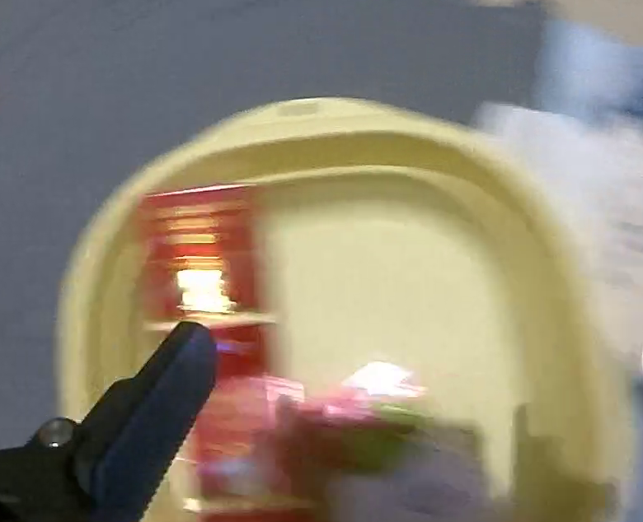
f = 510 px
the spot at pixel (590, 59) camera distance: 28.4 centimeters
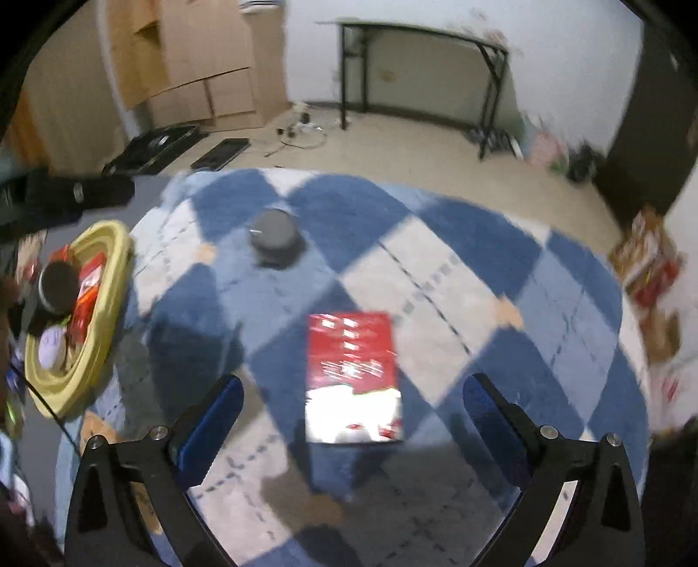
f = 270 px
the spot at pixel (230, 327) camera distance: 20.7 centimeters
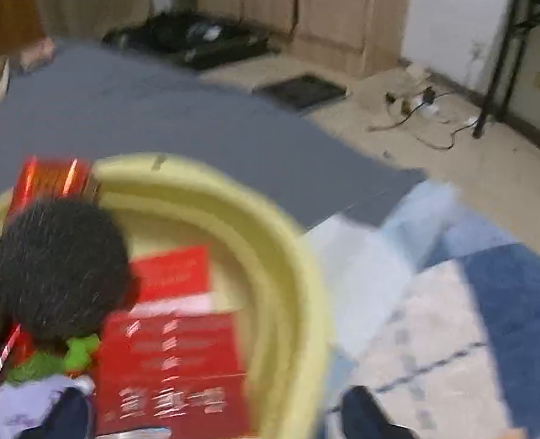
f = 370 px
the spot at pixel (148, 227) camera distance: 21.2 centimeters
